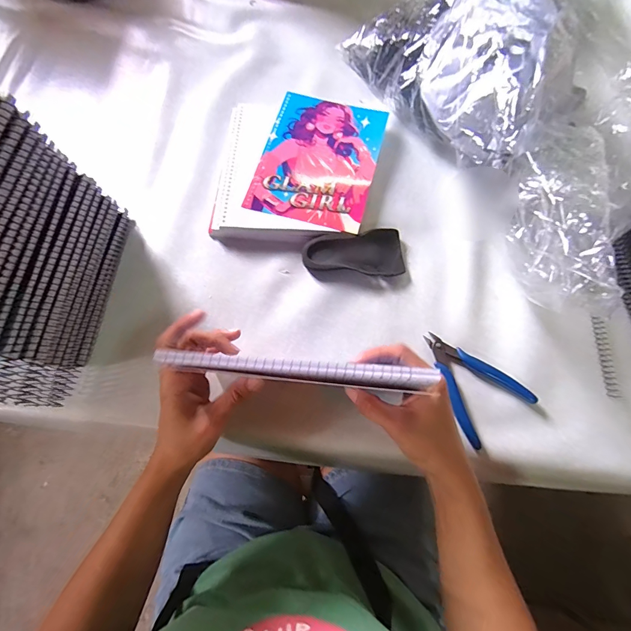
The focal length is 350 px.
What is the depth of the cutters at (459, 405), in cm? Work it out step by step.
Opposite edges: (424, 336), (537, 402)
Physical span ≈ 14.2 cm
Span in pixels = √((537 - 424)² + (402 - 336)²) = 131 px
Distance from the camera = focal length × physical span / span in pixels = 350 × 14.2 / 131 = 37.9 cm
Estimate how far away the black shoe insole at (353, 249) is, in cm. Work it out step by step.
Opposite edges: (301, 253), (402, 253)
Physical span ≈ 12.2 cm
Span in pixels = 402 - 301 = 101 px
Distance from the camera = focal length × physical span / span in pixels = 350 × 12.2 / 101 = 42.3 cm
